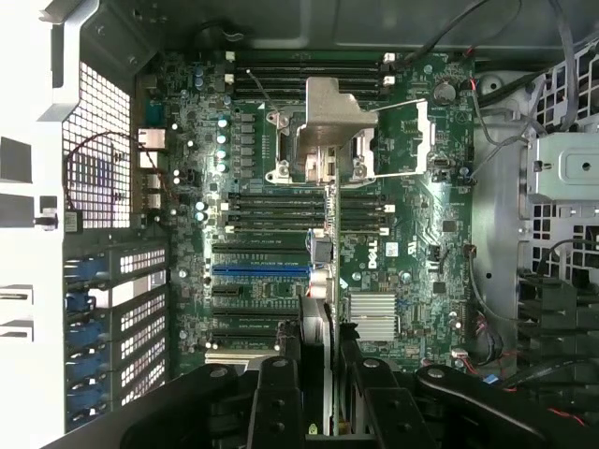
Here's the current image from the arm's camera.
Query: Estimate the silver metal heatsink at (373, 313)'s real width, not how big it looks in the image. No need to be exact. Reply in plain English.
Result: Maybe 4 cm.
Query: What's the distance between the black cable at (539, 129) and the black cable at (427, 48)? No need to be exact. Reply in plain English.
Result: It comes to 13 cm.
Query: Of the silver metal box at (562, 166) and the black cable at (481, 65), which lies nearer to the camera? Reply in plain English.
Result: Pretty sure it's the silver metal box.
